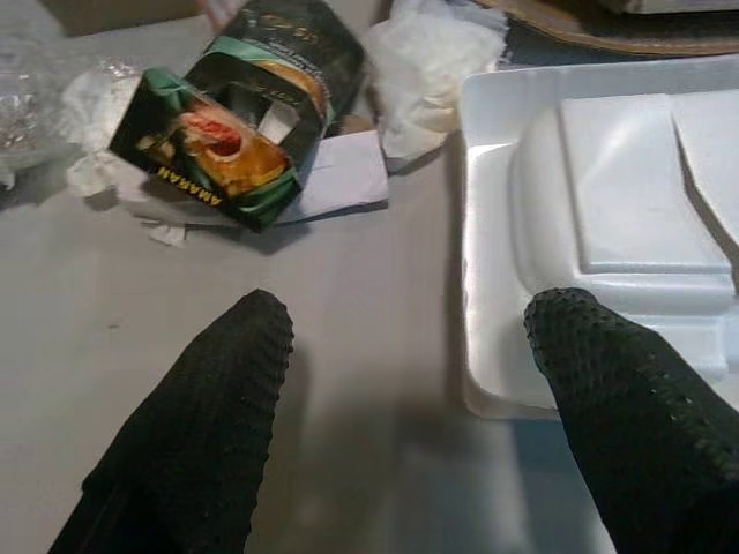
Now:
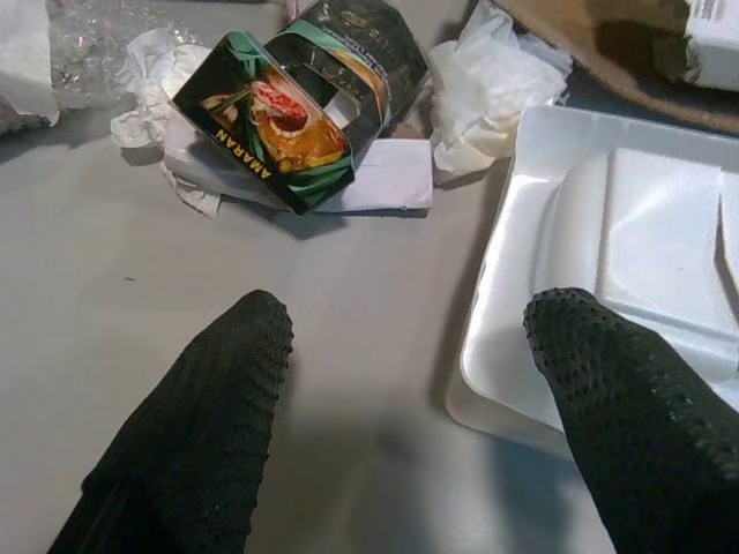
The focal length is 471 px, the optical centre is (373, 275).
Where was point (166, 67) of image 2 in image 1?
[107, 108]
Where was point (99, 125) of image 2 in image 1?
[58, 177]
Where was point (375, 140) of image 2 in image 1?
[321, 141]
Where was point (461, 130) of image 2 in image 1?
[404, 114]
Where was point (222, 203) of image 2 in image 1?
[188, 232]
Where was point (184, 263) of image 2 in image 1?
[161, 299]
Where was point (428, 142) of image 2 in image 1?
[375, 132]
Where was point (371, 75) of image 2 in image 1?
[303, 77]
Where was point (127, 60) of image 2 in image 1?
[65, 110]
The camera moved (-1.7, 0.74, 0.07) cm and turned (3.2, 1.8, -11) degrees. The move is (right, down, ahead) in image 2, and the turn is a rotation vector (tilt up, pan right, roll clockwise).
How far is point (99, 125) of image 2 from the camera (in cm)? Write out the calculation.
In image 1: (58, 177)
Lens distortion: small
With the camera's turn undone = (58, 177) rotated by (-3.2, -1.8, 11) degrees = (63, 142)
Disparity in x = 63 - 99 = -36 px
Pixels from centre = 63 - 373 = -310 px
Depth = (focal length * move right - pixels from centre * move ahead) / disparity = (471 * (-1.7) - (-310) * 0.07) / (-36) = (-800.7 - (-21.7)) / (-36) = -779 / (-36) = 21.6 cm
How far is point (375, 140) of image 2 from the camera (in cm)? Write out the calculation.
In image 1: (321, 141)
Lens distortion: small
With the camera's turn undone = (321, 141) rotated by (-3.2, -1.8, 11) degrees = (331, 160)
Disparity in x = 331 - 375 = -44 px
Pixels from centre = 331 - 373 = -42 px
Depth = (focal length * move right - pixels from centre * move ahead) / disparity = (471 * (-1.7) - (-42) * 0.07) / (-44) = (-800.7 - (-2.94)) / (-44) = -797.76 / (-44) = 18.1 cm
